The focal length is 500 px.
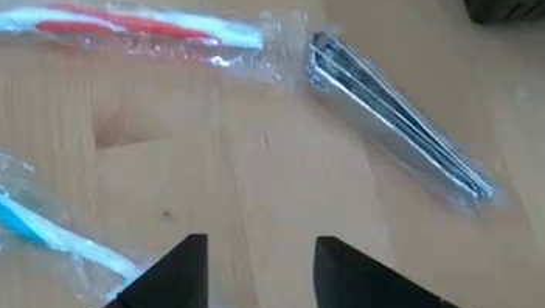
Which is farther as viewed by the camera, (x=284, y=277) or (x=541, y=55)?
(x=541, y=55)

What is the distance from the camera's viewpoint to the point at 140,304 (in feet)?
0.23

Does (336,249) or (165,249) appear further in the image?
(165,249)

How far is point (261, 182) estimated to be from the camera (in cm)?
17.3

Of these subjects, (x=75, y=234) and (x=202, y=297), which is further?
(x=75, y=234)

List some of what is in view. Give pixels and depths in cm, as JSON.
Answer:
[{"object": "red toothbrush", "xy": [59, 19], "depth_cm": 18.3}]

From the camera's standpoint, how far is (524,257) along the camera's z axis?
169 millimetres

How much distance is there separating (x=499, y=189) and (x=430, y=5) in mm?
77

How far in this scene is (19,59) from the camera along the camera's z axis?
187 millimetres

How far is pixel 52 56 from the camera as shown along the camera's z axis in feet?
0.62

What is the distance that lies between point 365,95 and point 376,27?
0.04 metres

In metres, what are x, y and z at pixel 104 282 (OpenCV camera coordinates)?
(-0.054, 0.041, 0.156)

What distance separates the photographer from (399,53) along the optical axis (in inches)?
7.76

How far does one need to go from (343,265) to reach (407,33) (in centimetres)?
13.5

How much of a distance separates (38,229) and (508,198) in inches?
6.16

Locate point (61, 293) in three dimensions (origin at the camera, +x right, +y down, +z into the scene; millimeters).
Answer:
(-68, 45, 154)

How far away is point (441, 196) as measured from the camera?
0.573 ft

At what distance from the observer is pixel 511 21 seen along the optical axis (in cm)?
20.1
